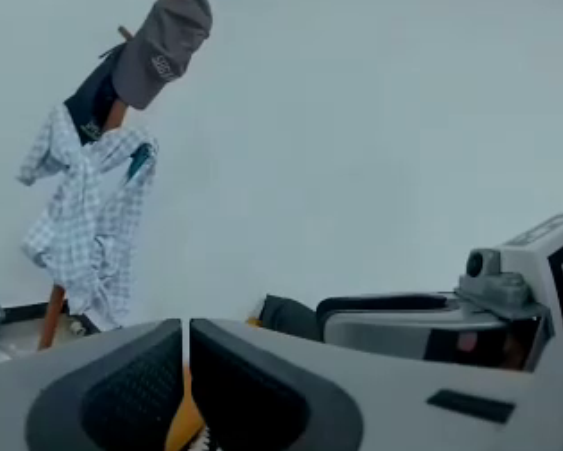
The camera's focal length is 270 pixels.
1. Tell me how far into the scene the grey cap at pixel <161, 49> sits, measured from the camera.
~39 cm
2. So is the point at <226, 18> further from the camera than 45 cm, would you say? Answer yes or no.
Yes
3. Which one is less deep in the scene, the point at <24, 0> or the point at <229, 165>?
The point at <24, 0>
4. need distance the grey cap at pixel <161, 49> to the point at <86, 240>
~39 cm
